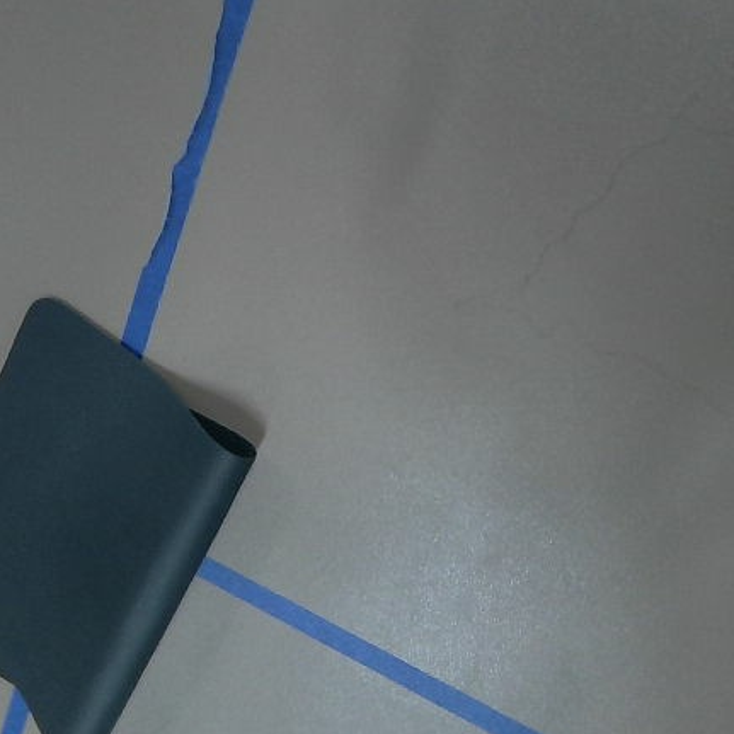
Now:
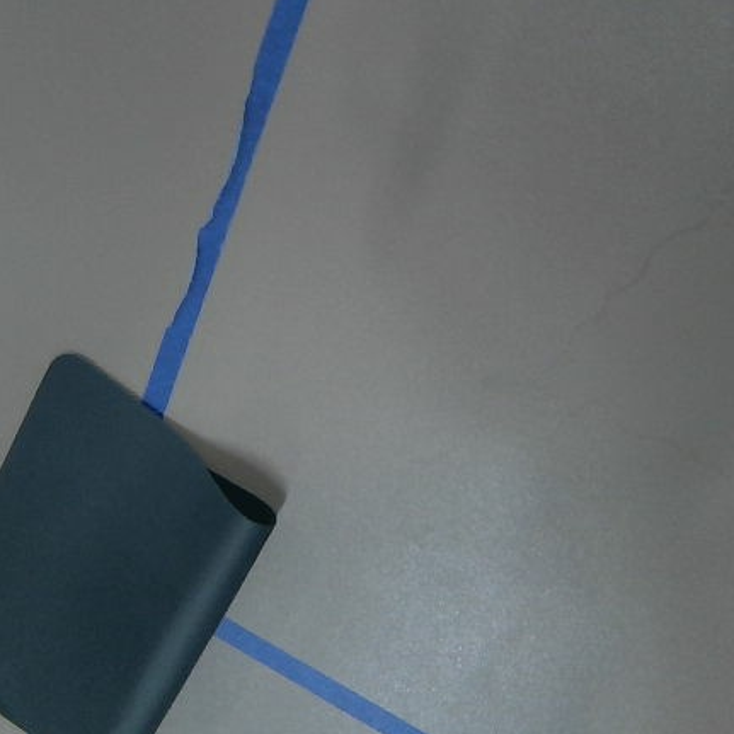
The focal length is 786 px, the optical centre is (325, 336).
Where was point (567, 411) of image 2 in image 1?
[539, 332]
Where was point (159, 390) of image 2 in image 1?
[137, 330]
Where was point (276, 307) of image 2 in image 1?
[251, 241]
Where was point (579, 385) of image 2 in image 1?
[550, 305]
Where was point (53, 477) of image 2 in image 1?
[34, 423]
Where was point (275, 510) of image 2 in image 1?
[255, 445]
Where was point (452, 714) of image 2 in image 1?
[433, 643]
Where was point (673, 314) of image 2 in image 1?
[639, 229]
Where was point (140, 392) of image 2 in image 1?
[119, 333]
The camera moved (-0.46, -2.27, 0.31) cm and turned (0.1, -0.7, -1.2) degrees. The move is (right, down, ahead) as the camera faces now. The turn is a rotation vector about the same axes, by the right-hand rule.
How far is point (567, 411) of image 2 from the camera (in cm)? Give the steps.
In image 1: (539, 332)
Lens distortion: small
With the camera's turn undone = (539, 332) rotated by (-0.1, 0.7, 1.2) degrees = (549, 338)
Shift in y = 338 − 411 = -73 px
Pixels from centre = 338 − 336 = 2 px
Depth = (focal length × move down − pixels from centre × move ahead) ÷ shift = (786 × (-2.27) − 2 × 0.31) ÷ (-73) = (-1784.22 − 0.62) ÷ (-73) = -1784.84 ÷ (-73) = 24.4 cm
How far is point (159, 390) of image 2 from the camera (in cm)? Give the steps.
In image 1: (137, 330)
Lens distortion: small
With the camera's turn undone = (137, 330) rotated by (-0.1, 0.7, 1.2) degrees = (147, 328)
Shift in y = 328 − 390 = -62 px
Pixels from centre = 328 − 336 = -8 px
Depth = (focal length × move down − pixels from centre × move ahead) ÷ shift = (786 × (-2.27) − (-8) × 0.31) ÷ (-62) = (-1784.22 − (-2.48)) ÷ (-62) = -1781.74 ÷ (-62) = 28.7 cm
